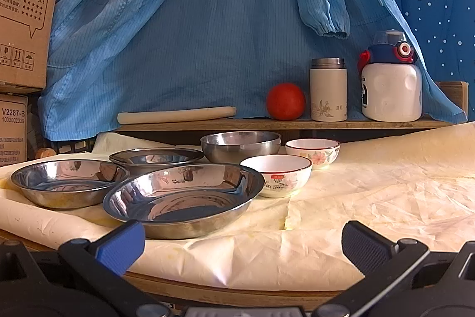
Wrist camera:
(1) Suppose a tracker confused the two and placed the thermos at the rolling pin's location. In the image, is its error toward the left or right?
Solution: Left.
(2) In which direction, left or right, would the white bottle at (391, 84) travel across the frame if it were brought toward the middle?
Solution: Left.
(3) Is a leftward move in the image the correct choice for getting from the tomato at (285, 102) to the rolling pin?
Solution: Yes.
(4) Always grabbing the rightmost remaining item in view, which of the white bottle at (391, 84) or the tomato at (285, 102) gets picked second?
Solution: The tomato.
